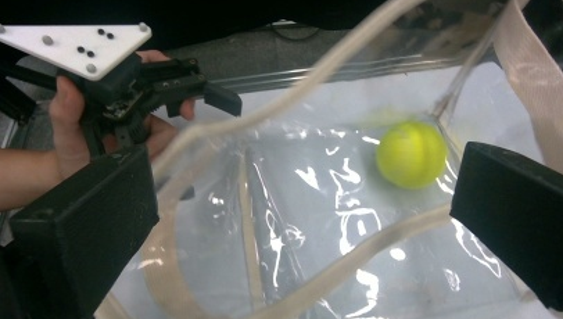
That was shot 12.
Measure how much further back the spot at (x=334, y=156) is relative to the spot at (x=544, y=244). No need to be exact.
28cm.
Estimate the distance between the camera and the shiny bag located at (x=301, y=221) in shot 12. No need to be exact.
32cm.
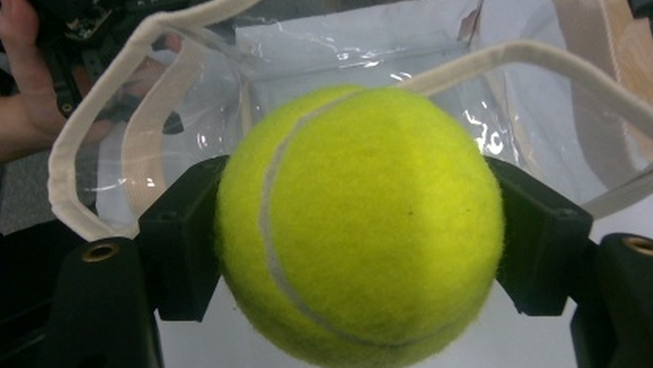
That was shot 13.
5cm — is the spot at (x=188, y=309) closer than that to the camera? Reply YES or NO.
NO.
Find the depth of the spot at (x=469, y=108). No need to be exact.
33cm.
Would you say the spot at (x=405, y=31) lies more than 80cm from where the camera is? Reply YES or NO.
NO.
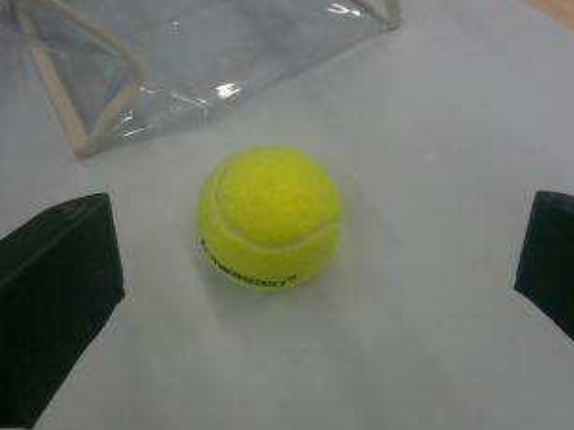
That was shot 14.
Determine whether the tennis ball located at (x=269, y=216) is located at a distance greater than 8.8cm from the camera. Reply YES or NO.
YES.
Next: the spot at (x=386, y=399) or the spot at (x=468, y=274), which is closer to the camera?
The spot at (x=386, y=399).
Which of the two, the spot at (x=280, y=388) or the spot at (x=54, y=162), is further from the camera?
The spot at (x=54, y=162).
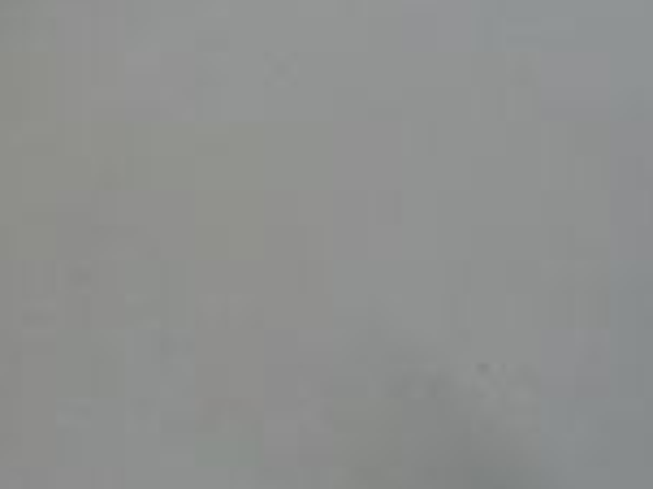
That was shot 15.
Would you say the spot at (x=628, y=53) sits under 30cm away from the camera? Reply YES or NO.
YES.
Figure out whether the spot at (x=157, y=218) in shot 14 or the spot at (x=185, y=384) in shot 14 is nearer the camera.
The spot at (x=185, y=384) in shot 14.
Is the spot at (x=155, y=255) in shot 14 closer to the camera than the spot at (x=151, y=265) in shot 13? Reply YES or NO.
NO.
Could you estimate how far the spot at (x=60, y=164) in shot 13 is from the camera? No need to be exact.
17cm.
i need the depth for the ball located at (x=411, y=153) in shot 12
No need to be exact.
28cm.
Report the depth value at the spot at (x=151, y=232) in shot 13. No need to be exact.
7cm.
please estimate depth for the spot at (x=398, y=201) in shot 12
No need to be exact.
32cm.
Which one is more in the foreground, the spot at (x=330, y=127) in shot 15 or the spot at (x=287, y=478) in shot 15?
The spot at (x=287, y=478) in shot 15.
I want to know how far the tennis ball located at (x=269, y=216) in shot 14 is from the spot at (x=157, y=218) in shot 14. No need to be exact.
10cm.
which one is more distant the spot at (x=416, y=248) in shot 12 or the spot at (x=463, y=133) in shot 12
The spot at (x=463, y=133) in shot 12.
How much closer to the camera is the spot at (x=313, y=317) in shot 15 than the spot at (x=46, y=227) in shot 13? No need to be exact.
23cm.
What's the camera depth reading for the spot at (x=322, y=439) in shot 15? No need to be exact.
19cm.
